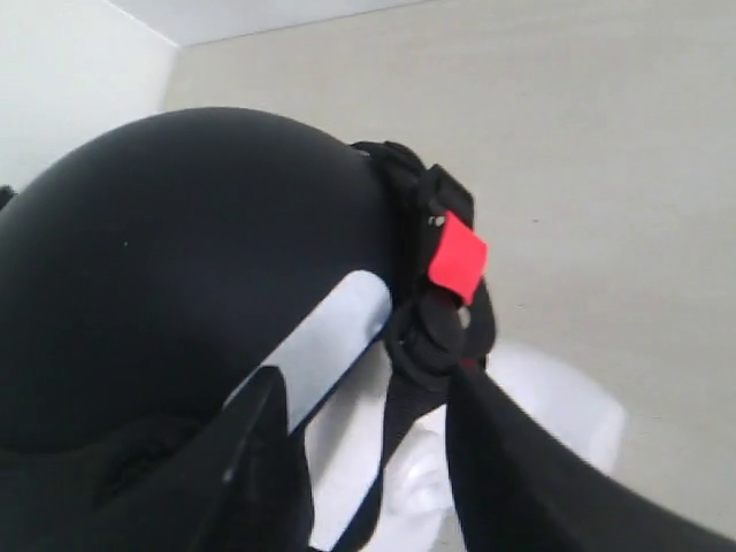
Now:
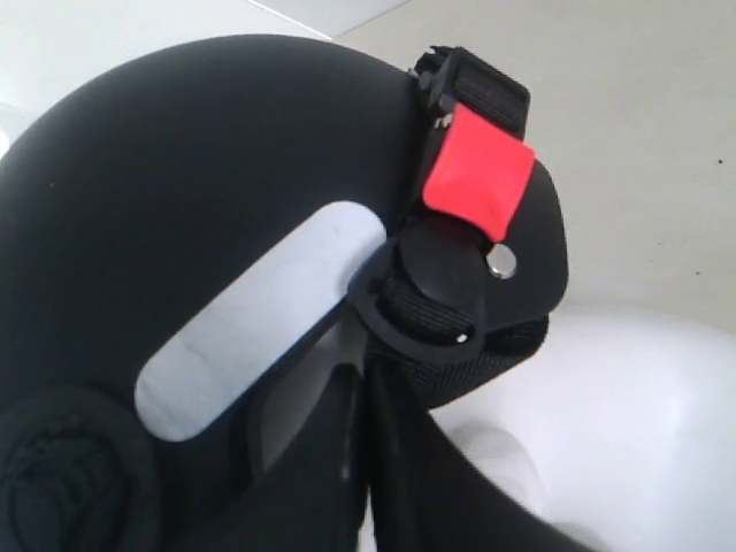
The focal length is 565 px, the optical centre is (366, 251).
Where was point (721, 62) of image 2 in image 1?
[541, 149]
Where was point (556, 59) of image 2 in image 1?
[413, 121]
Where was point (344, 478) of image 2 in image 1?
on the gripper
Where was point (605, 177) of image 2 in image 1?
hidden
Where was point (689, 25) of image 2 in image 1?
[519, 116]
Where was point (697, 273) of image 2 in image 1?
[519, 310]
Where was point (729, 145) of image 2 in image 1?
[544, 214]
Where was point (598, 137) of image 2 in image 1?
hidden
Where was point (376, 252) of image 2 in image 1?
[390, 317]
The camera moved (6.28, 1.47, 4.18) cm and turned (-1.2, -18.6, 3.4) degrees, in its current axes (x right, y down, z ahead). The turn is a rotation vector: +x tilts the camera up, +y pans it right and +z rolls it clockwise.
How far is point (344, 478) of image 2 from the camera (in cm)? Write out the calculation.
Match in image 1: it moves with the camera, so can't triangulate
Depth by eye ~ 7.5 cm
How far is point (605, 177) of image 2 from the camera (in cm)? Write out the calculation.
Match in image 1: hidden, so can't triangulate
Depth by eye ~ 45.4 cm
